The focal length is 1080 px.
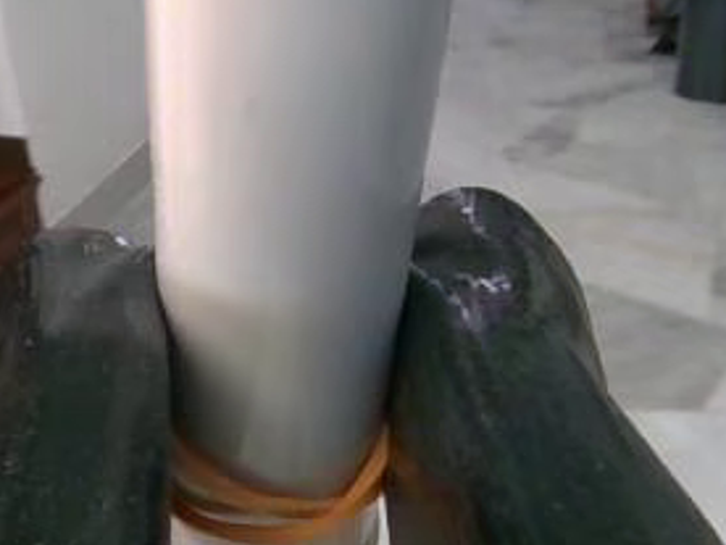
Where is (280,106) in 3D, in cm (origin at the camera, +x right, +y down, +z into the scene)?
(-0.6, -1.1, 7.0)

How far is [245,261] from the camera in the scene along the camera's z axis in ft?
0.25

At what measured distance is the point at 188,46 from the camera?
69 millimetres

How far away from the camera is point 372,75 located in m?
0.07

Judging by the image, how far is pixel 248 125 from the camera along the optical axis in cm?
7.1

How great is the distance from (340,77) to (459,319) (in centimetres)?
2.3

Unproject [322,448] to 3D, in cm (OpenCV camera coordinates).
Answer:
(-0.4, 1.4, 8.8)

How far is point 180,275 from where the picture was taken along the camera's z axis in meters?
0.08

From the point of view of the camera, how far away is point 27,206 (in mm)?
1516

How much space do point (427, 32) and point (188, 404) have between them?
36 mm

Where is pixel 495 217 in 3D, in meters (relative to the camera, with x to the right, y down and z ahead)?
(0.011, -0.005, 0.096)

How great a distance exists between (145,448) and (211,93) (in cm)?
2.4

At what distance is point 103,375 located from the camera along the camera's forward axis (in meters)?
0.07

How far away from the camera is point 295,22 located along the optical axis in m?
0.07

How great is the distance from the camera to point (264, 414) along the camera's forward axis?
0.277 feet
